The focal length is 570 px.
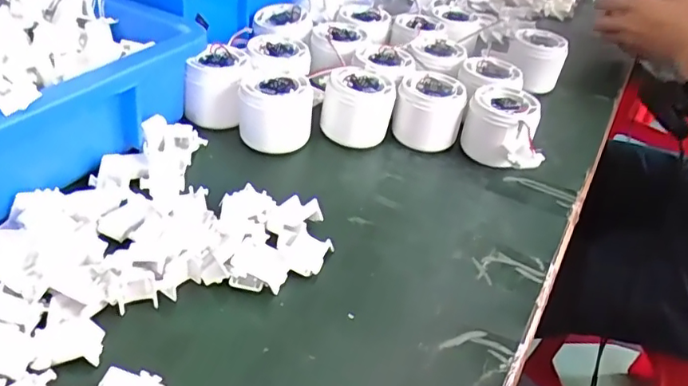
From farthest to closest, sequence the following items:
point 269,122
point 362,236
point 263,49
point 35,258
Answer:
point 263,49, point 269,122, point 362,236, point 35,258

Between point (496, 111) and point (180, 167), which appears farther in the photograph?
point (496, 111)

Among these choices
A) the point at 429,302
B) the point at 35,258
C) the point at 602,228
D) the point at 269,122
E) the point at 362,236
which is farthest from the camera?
the point at 602,228

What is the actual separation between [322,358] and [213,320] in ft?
0.22

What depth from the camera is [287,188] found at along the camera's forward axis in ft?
1.54

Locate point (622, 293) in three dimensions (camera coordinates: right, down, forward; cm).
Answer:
(36.6, 13.1, 74.2)

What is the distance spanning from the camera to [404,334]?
33.3 cm

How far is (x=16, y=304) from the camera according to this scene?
292mm

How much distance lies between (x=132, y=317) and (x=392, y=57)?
0.32 meters

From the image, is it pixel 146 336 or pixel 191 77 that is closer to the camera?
pixel 146 336

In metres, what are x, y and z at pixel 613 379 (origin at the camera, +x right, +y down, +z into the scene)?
(0.607, 0.420, 1.273)

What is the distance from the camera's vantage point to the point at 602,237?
1.07 m

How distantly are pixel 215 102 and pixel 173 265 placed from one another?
18.2 cm

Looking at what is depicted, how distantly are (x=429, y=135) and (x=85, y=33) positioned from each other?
11.35 inches

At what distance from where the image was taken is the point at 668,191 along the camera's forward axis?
1005 mm

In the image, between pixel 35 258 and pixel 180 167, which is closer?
pixel 35 258

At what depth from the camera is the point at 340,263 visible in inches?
14.58

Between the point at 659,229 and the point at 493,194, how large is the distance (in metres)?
0.78

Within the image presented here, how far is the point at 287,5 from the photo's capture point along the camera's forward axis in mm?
563

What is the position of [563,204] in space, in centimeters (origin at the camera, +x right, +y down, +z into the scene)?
(17.9, 0.9, 46.1)

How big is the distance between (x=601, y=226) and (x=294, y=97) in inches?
31.85

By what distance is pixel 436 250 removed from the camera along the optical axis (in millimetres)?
393

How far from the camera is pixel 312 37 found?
53.3 centimetres
